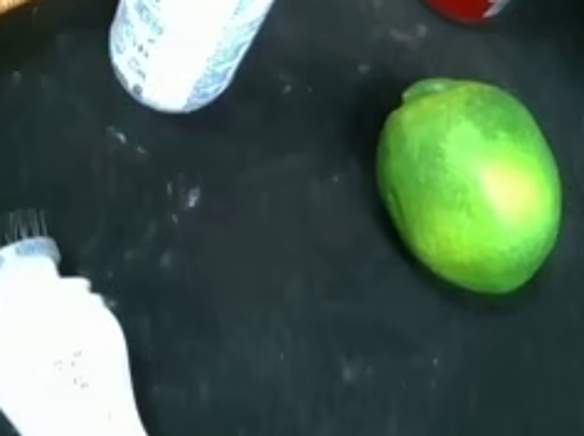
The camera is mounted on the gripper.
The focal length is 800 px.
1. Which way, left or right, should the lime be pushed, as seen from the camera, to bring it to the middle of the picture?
Left
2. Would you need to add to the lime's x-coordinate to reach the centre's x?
No
